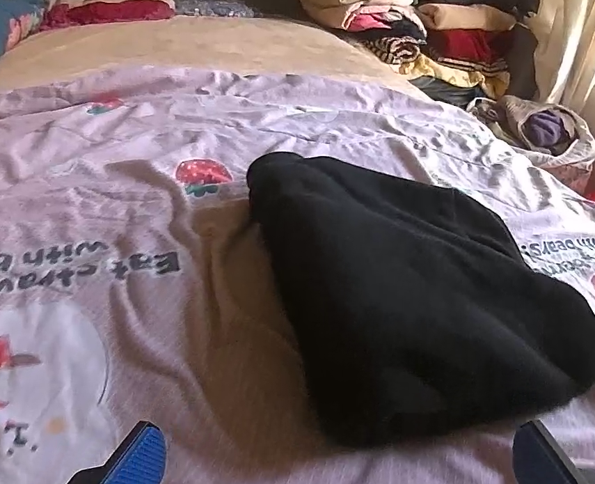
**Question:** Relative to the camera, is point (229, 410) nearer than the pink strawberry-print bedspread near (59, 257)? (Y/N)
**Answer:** Y

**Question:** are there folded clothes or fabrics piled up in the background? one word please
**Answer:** yes

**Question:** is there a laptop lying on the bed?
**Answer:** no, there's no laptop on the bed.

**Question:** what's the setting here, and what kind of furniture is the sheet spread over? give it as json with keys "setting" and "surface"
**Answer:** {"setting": "bedroom", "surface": "bed"}

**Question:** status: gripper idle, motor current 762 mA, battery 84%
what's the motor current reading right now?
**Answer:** 762 mA

